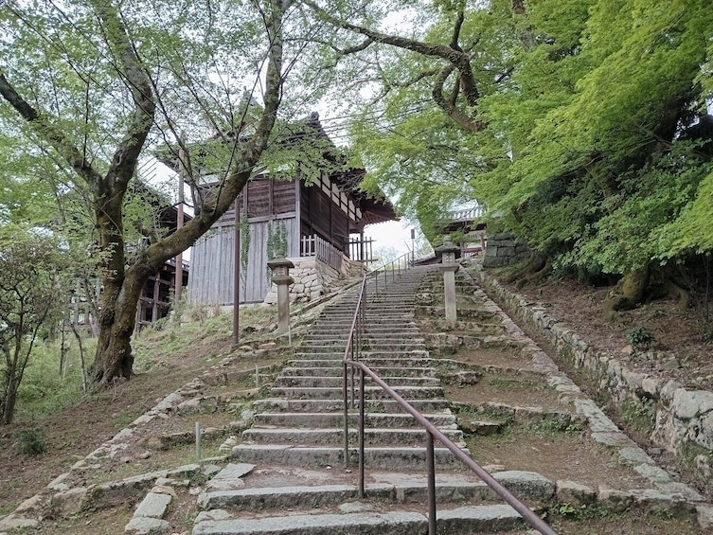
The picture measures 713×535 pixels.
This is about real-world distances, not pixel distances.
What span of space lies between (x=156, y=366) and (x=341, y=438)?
624 centimetres

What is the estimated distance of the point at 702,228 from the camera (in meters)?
3.48

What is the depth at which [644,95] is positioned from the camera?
5002mm

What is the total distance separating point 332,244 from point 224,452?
14.4 meters

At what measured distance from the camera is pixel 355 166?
12.6 metres

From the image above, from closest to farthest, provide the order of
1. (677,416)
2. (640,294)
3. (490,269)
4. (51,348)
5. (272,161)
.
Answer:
(677,416), (640,294), (272,161), (51,348), (490,269)

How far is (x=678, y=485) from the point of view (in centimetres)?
368

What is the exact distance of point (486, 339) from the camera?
26.6ft

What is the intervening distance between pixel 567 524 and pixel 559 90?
5157 mm

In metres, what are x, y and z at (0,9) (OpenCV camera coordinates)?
(-4.62, -3.34, 5.63)

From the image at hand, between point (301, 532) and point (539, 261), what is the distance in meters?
10.2

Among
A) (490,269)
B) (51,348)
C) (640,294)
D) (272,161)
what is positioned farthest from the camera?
(490,269)

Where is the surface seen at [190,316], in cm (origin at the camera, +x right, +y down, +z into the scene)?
(-565, 168, 1485)

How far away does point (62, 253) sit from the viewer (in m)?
6.08

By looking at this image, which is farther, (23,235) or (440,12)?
(440,12)

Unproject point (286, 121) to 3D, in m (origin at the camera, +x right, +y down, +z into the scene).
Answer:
(-1.29, -2.68, 8.02)

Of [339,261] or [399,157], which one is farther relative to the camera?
[339,261]

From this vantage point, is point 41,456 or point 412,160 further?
point 412,160

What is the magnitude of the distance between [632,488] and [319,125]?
34.4 ft

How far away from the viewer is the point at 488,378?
676 centimetres

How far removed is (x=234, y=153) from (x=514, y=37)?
817cm

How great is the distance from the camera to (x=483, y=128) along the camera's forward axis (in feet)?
33.1

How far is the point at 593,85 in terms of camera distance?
440cm
